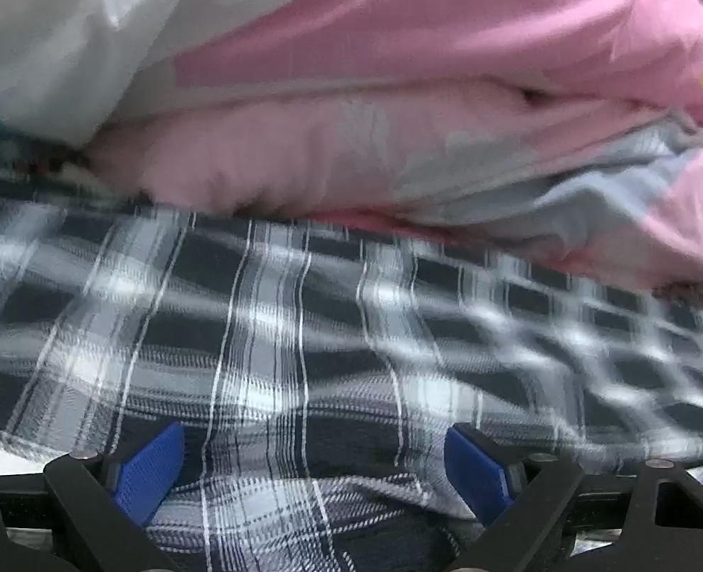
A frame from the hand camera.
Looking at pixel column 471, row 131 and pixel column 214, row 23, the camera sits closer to pixel column 214, row 23.
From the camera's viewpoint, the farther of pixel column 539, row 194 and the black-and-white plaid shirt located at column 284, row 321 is pixel column 539, row 194.
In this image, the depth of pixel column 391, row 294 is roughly 26.9 cm.
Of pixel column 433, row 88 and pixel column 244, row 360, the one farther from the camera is pixel column 433, row 88.
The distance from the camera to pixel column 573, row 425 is 20.2 cm.
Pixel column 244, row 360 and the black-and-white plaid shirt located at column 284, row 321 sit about 3.3 cm from each other.
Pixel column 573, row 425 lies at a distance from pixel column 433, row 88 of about 20.3 cm.
